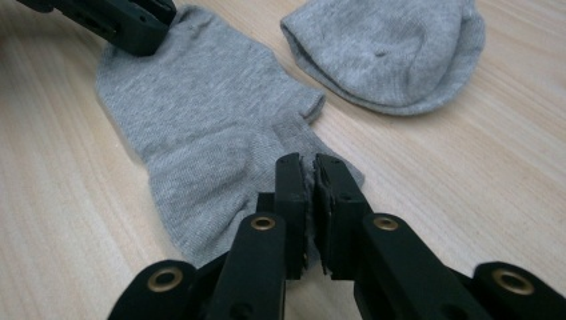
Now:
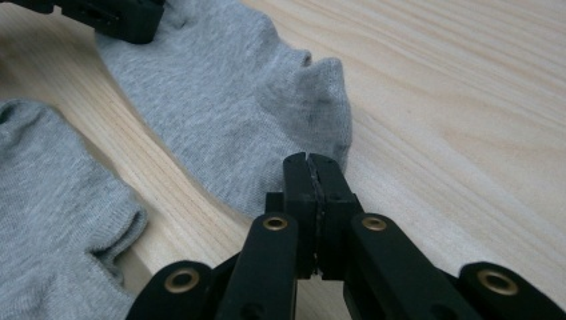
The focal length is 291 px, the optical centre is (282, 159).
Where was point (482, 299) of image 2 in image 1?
on the gripper
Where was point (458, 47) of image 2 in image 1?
out of view
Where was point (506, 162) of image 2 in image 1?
out of view
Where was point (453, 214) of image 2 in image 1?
out of view
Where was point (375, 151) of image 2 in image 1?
[502, 93]
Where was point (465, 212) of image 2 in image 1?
out of view
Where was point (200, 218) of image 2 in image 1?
[352, 129]
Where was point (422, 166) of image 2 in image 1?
[547, 108]
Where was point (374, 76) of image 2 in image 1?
[494, 35]
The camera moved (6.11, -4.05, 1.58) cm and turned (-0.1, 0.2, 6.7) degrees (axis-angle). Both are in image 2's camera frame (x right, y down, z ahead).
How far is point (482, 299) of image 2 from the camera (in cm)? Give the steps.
Match in image 1: it moves with the camera, so can't triangulate
Depth ≈ 5.2 cm
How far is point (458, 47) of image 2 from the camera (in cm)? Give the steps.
Match in image 1: out of view, so can't triangulate
Depth ≈ 14.5 cm
